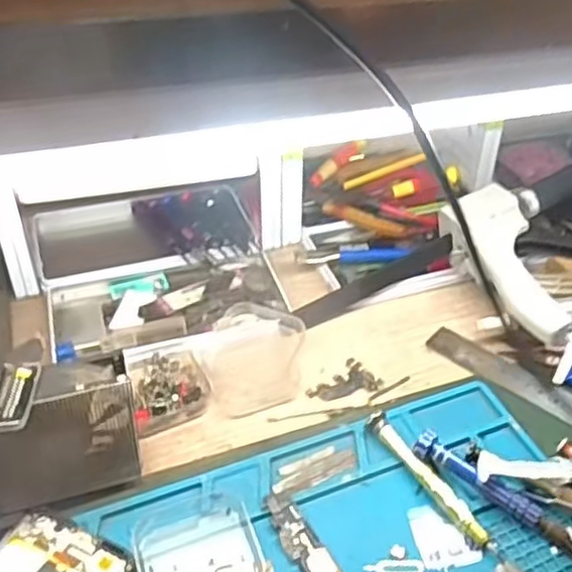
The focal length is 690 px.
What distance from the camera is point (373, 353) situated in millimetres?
526

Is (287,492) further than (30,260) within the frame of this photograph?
No

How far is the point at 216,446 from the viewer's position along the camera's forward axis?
1.517ft

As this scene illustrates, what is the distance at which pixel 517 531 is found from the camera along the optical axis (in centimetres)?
40.7

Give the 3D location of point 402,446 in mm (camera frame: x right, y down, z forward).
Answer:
(75, 103, 442)

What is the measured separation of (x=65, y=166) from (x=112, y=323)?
124mm

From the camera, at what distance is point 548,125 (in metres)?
0.81

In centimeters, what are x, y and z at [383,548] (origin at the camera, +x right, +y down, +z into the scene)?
(5.6, 15.1, 40.0)

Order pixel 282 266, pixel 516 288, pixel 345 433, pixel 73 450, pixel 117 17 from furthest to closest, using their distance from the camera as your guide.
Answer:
pixel 282 266 > pixel 516 288 > pixel 345 433 > pixel 73 450 > pixel 117 17

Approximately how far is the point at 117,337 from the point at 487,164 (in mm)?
375

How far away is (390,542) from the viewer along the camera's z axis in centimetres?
40.3

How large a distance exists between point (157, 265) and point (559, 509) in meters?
0.37

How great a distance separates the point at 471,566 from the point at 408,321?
0.21 m

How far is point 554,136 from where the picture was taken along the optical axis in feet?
2.65

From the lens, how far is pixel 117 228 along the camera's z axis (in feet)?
2.17

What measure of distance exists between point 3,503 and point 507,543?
0.944ft

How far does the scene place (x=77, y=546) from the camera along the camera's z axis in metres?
0.39

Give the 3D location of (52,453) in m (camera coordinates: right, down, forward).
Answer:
(-0.131, 0.094, 0.407)

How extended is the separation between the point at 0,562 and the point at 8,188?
25.5 cm

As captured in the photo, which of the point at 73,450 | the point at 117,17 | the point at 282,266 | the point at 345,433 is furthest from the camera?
the point at 282,266

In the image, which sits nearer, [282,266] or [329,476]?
[329,476]

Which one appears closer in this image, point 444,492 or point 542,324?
point 444,492

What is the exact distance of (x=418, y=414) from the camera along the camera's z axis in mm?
475
